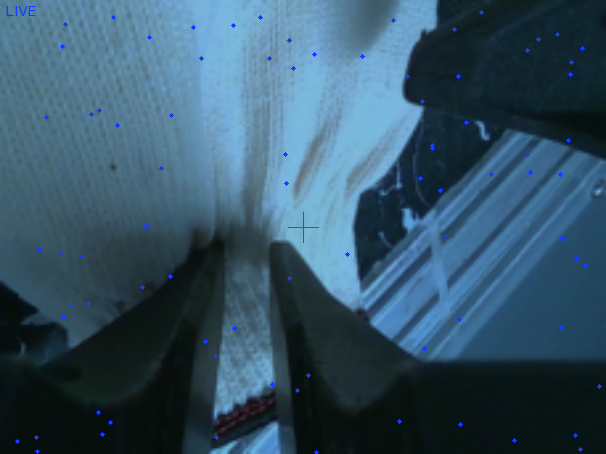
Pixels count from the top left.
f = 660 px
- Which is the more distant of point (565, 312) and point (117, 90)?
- point (565, 312)
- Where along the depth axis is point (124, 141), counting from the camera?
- 10.6 centimeters
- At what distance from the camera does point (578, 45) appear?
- 11.5 centimeters
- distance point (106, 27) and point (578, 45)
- 8.0 centimeters
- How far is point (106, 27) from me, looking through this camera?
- 9.5 centimeters
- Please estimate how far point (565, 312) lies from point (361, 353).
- 34.0 centimeters
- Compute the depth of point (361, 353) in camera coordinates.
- 8.5 centimeters
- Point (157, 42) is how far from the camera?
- 10.1 centimeters
